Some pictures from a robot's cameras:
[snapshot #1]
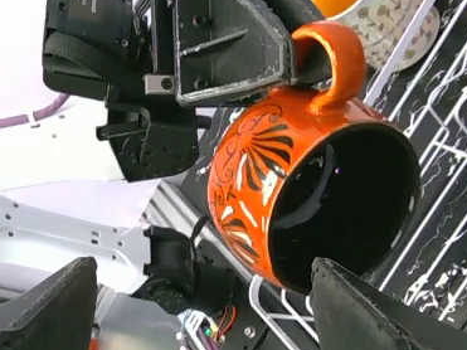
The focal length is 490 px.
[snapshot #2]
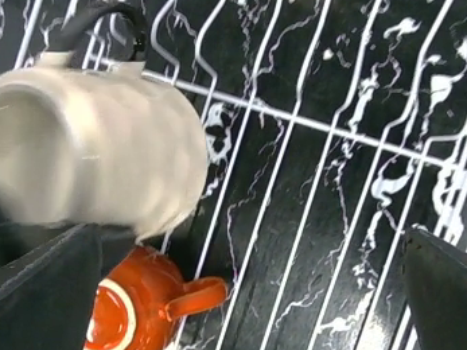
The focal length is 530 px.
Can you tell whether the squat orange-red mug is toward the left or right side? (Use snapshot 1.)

right

